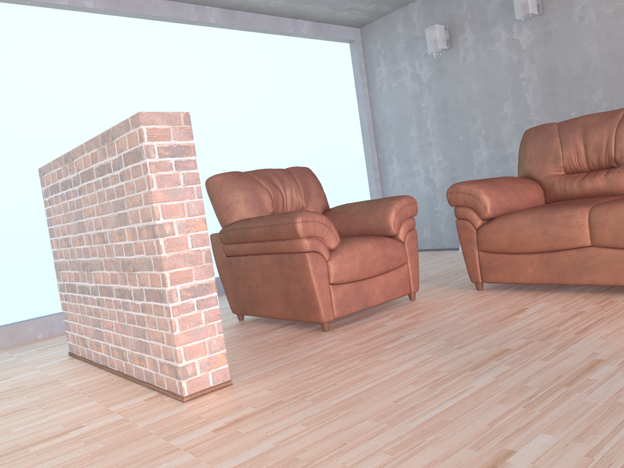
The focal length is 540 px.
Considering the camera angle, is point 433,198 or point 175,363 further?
point 433,198

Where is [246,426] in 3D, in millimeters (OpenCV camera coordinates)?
(-201, 591, 1657)

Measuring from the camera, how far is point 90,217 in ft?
8.05

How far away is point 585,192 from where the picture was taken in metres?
3.20

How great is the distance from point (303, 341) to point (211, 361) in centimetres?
65

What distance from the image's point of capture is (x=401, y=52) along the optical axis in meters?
5.50

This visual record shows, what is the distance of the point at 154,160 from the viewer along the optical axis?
1939 millimetres

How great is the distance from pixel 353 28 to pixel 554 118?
2.43m

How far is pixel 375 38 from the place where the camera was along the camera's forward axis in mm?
5739

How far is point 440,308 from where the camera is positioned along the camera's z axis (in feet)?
9.51

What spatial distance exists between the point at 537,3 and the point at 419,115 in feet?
4.79

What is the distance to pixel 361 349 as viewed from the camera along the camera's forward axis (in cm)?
232

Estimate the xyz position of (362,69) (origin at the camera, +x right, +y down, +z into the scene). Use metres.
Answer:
(0.55, -1.79, 5.88)

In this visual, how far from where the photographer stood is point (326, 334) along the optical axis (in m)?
2.68

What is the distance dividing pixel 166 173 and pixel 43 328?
7.72 feet

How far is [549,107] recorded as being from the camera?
4.45 m

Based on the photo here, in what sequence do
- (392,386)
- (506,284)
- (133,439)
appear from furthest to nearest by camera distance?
(506,284) > (392,386) > (133,439)

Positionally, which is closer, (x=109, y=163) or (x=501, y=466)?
(x=501, y=466)

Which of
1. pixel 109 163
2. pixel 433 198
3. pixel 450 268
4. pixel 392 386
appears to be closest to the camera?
pixel 392 386

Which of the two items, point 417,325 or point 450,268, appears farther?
point 450,268

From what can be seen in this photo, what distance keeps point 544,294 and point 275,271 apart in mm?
1439

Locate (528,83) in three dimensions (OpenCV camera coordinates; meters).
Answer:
(1.83, -1.27, 4.56)

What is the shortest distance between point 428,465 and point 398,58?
4914 mm
